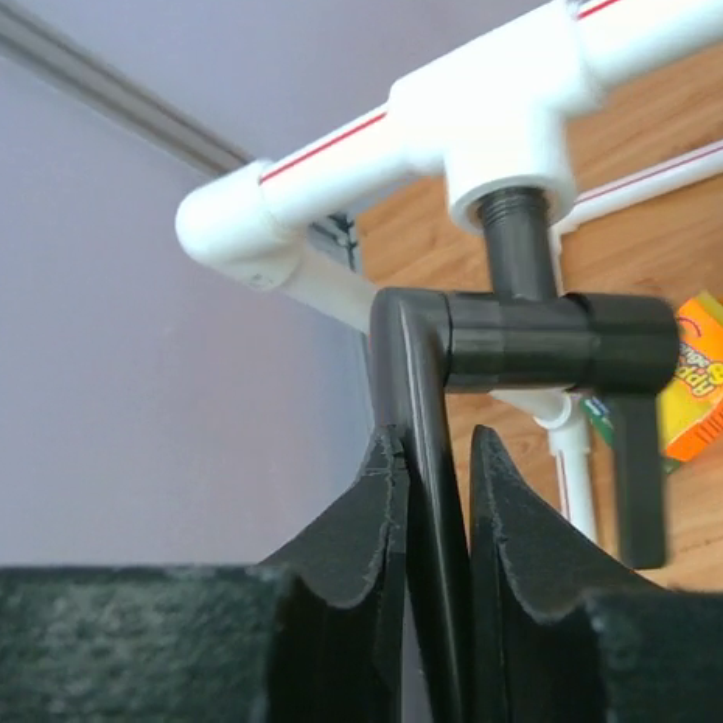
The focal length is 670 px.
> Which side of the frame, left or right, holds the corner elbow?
left
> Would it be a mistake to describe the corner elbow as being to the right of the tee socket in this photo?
yes
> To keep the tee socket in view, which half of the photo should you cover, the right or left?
left
